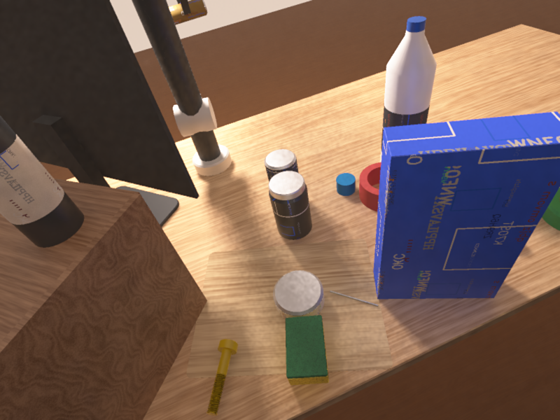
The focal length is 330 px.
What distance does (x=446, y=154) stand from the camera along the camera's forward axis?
13.38 inches

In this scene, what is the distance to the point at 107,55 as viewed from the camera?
1.435ft

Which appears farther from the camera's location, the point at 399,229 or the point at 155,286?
the point at 155,286

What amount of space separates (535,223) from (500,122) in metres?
0.139

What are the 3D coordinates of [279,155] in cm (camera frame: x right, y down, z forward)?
(-0.1, -11.1, 67.8)

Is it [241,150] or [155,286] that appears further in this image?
[241,150]

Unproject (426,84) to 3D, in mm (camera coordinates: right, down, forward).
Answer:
(269, -230, 609)

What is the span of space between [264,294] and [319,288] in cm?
10.8

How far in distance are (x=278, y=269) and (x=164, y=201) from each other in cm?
35.8

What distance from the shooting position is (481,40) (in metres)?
1.160

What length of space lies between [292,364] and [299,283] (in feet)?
0.431

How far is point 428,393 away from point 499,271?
2.814 ft

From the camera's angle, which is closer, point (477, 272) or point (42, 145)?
point (477, 272)

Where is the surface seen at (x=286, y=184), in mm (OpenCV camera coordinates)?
(12, -46, 603)

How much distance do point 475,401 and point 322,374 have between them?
944mm

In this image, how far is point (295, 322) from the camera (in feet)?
1.692

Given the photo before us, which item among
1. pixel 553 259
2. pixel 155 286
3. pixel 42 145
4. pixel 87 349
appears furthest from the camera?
pixel 42 145

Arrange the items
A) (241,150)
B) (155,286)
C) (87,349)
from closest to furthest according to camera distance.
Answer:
1. (87,349)
2. (155,286)
3. (241,150)

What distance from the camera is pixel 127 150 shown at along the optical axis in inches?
23.04

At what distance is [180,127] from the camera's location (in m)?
0.770

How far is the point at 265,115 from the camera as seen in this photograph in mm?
1040

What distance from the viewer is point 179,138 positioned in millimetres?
2549

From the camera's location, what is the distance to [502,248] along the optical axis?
1.443 feet
